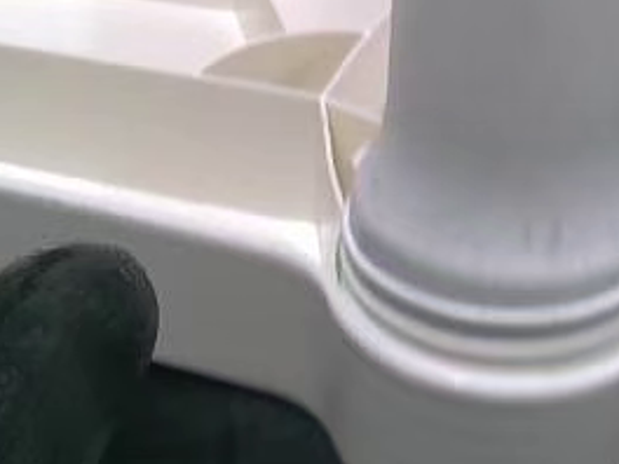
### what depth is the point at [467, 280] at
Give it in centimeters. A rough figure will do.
That's 13 centimeters.

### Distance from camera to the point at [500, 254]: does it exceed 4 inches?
Yes.

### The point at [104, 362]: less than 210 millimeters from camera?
Yes.

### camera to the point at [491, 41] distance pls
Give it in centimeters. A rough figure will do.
It's roughly 11 centimeters from the lens.

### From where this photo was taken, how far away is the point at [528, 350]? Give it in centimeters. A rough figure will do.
I'd say 13 centimeters.

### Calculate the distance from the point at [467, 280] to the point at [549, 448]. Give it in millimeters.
I'd say 28 millimeters.

